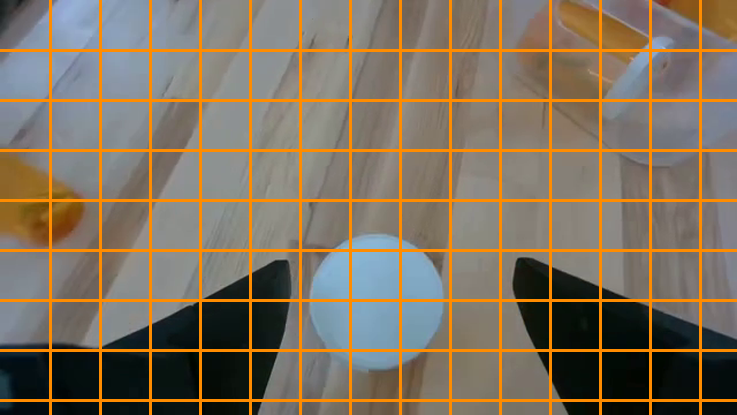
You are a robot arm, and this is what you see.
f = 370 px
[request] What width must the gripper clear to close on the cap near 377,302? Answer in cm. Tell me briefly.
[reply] Close to 4.5 centimetres.
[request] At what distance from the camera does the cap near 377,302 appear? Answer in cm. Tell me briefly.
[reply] 12.6 centimetres, roughly.
